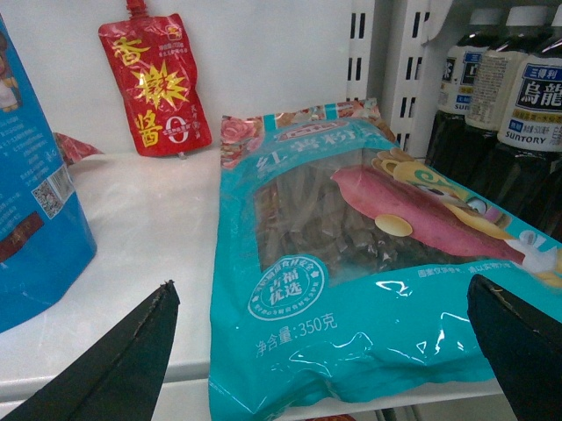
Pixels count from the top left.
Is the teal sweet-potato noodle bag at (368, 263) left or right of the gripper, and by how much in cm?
right: 3.2 centimeters
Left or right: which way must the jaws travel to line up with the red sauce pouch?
left
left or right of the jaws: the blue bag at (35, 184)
left
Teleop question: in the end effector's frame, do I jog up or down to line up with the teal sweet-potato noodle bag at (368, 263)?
down
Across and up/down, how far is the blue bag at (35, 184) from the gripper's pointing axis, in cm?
left: 16.0 centimeters, down: 2.0 centimeters
